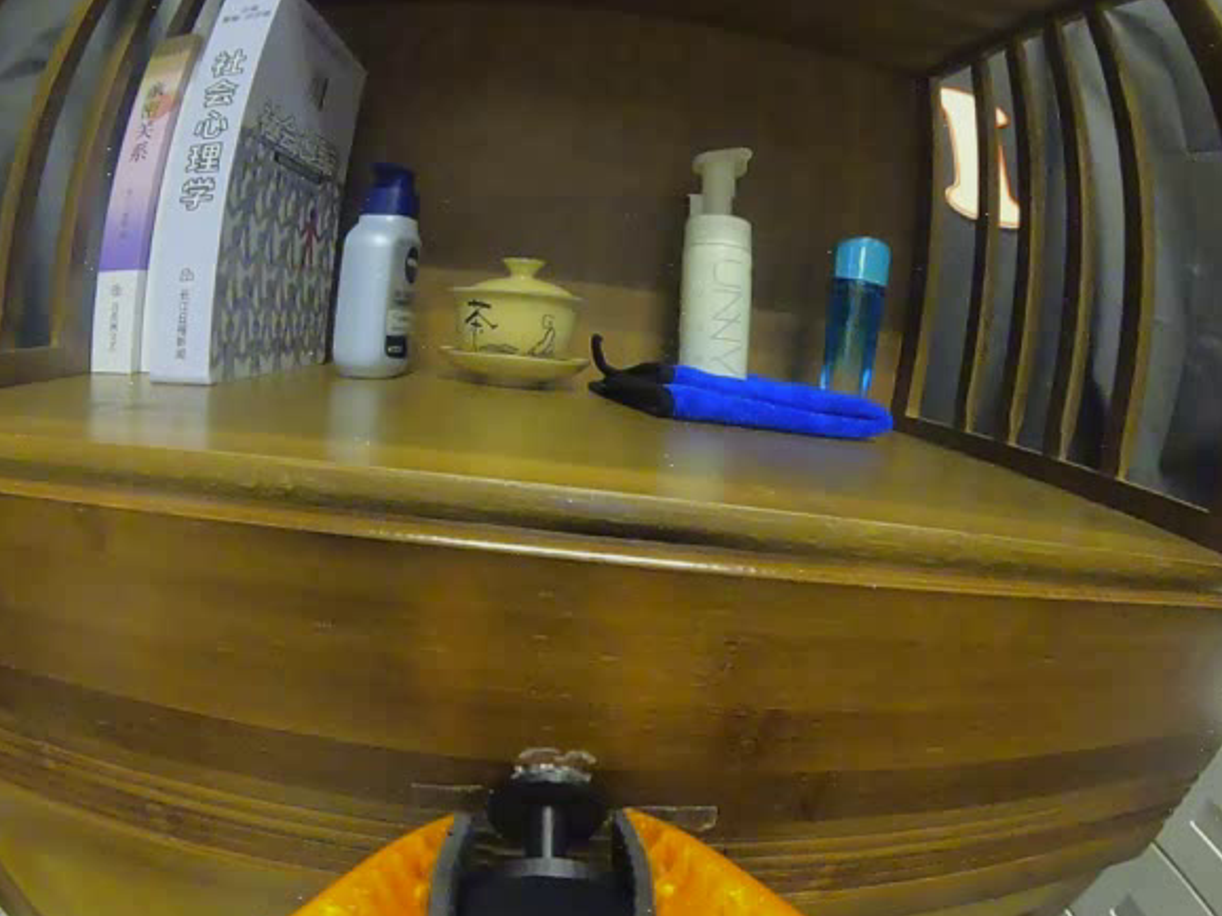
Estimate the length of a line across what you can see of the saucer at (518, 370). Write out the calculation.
Actual span ≈ 6.7 cm
Edge pixels: (455, 363), (577, 374)
Span in the image = √((577 − 455)² + (374 − 363)²) = 122 px
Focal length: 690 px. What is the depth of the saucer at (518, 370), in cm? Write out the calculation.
Distance = focal length × actual span / span in the image = 690 × 6.7 / 122 = 37.9 cm
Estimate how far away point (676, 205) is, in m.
0.433
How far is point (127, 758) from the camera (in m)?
0.163
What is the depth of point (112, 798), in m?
0.167
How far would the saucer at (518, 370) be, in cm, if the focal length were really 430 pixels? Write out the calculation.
Distance = focal length × actual span / span in the image = 430 × 6.7 / 122 = 23.6 cm
